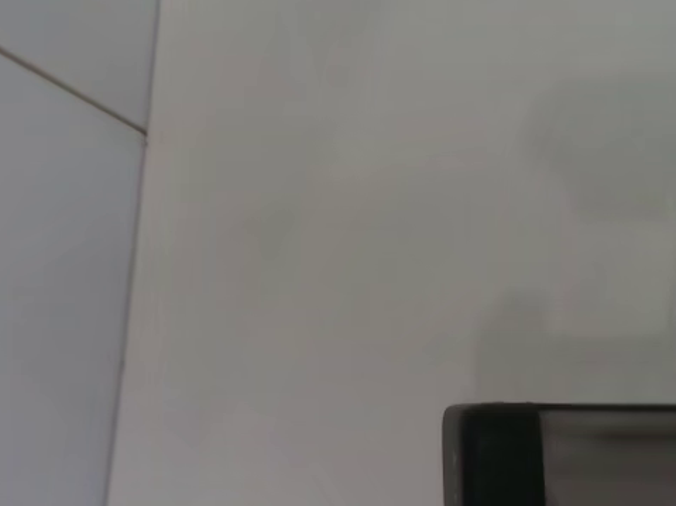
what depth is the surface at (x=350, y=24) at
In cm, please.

Roughly 44.9 centimeters from the viewpoint.

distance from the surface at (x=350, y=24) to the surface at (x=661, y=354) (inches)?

Around 9.3 inches.

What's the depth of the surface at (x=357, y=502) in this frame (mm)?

Roughly 357 millimeters.

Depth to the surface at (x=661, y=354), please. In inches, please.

Around 12.0 inches.

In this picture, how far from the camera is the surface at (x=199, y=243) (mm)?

It's roughly 460 millimeters from the lens.

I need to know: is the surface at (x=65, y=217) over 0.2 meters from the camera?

Yes.

